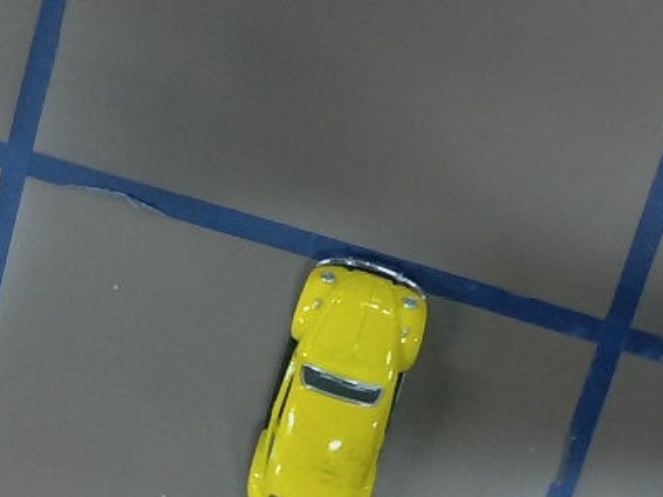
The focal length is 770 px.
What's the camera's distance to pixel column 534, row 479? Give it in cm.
27.8 cm
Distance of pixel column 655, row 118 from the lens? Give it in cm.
26.0 cm
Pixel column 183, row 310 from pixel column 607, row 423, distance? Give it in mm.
159 mm
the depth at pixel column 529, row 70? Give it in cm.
26.0 cm
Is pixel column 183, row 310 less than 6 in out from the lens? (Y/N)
N
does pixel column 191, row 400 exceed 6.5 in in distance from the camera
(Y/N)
Y
